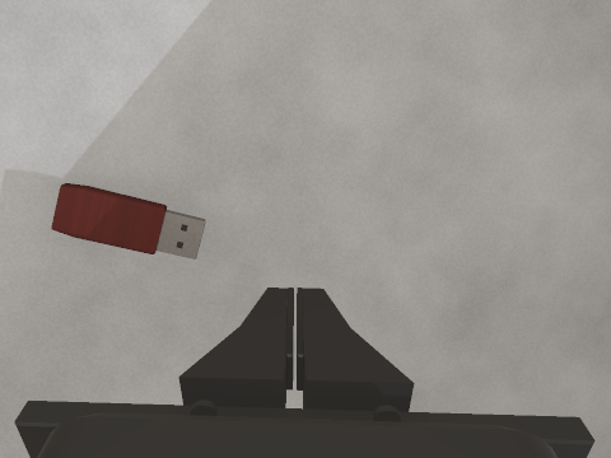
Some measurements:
Input: Between point (457, 131) and the USB stick at pixel (125, 222), how far is it in centimeters? Just the number.
Output: 10.9
Input: Between point (167, 46) and point (1, 420), how far is it in centimeters? Just the number.
Output: 12.5
Input: Between point (536, 51) and point (603, 4), how far is it in centimeters? Just the number.
Output: 2.8
Input: Between point (504, 267) and point (234, 54), how far is it in centimeters? Just the number.
Output: 11.8
